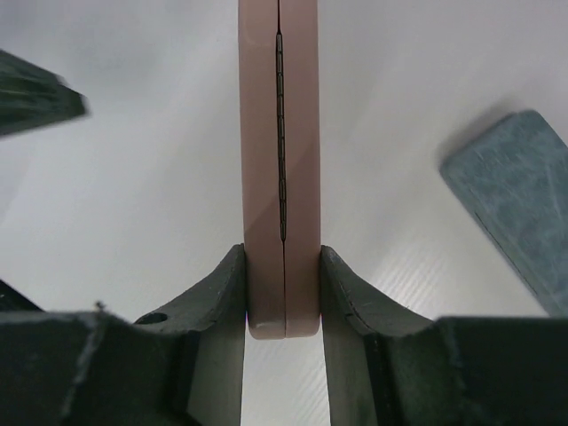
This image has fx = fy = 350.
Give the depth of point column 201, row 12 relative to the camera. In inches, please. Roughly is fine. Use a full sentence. Along the camera's viewing axis, point column 201, row 12 is 11 inches out.
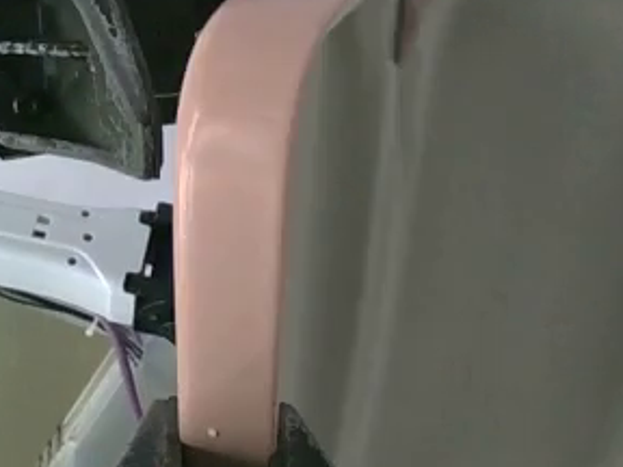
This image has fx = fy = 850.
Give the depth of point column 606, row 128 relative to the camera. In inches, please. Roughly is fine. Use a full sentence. Along the camera's viewing axis, point column 606, row 128 is 7 inches out.
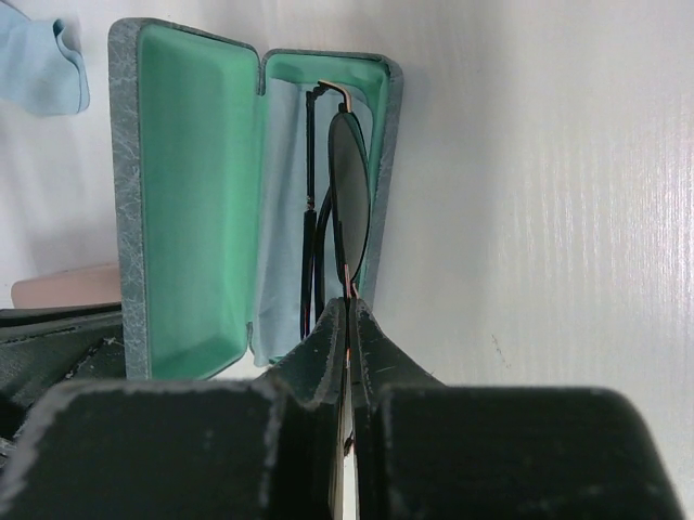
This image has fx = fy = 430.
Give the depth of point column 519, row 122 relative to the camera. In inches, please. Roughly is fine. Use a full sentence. Along the camera's viewing axis, point column 519, row 122 is 7 inches out.
